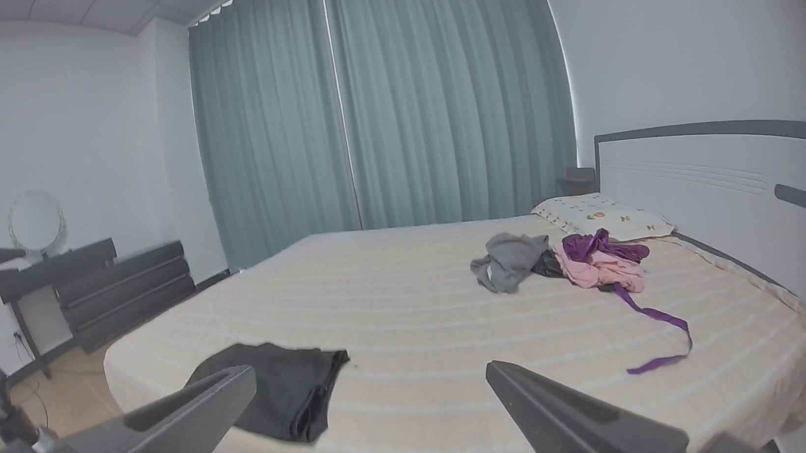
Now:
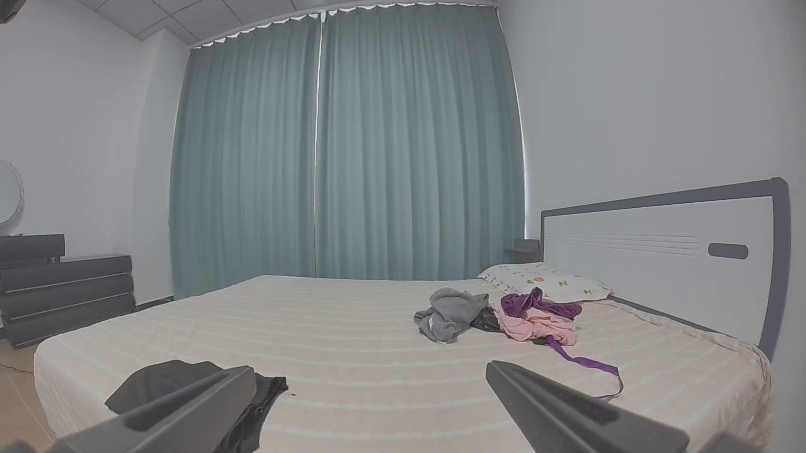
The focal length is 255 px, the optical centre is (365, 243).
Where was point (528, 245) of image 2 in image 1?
[583, 174]
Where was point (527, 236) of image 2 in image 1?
[581, 164]
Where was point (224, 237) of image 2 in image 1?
[266, 204]
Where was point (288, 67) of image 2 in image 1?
[293, 20]
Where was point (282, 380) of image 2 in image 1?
[343, 352]
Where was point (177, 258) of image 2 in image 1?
[225, 233]
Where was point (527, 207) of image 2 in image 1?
[578, 131]
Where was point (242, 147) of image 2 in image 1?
[265, 112]
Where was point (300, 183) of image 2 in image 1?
[332, 137]
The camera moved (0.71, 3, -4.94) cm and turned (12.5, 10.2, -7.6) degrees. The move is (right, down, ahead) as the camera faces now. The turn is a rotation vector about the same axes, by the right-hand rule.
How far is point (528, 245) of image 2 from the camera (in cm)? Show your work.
Same point in image 1: (583, 174)
Lens distortion: too large to triangulate
Depth by eye ≈ 168.5 cm
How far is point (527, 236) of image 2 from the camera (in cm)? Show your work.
Same point in image 1: (581, 164)
Lens distortion: too large to triangulate
Depth by eye ≈ 178.1 cm
